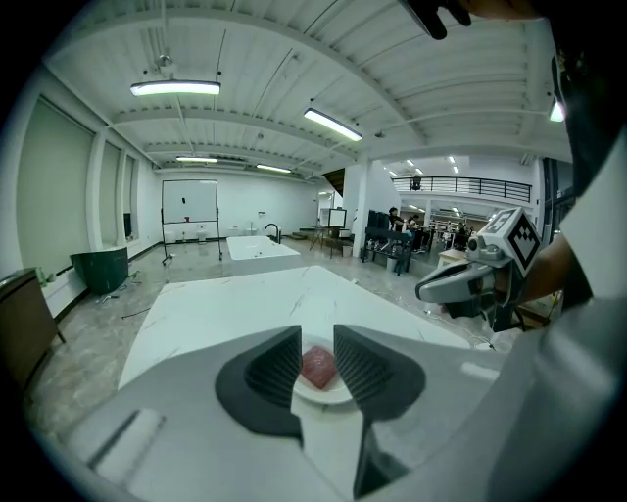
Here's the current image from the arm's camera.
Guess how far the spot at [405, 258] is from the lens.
288.8 centimeters.
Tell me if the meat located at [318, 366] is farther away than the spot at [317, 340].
No.
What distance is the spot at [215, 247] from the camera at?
409.7 centimeters.
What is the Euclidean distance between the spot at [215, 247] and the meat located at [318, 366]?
498.9 centimeters.
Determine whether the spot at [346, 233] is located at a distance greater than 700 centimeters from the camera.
No.
